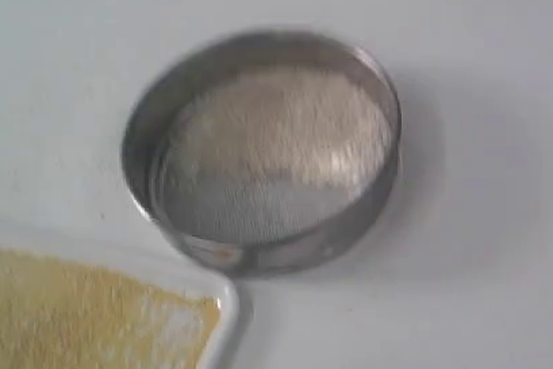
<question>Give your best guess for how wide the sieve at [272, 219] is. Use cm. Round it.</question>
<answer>21 cm</answer>
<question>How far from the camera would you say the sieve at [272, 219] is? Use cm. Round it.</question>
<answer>51 cm</answer>
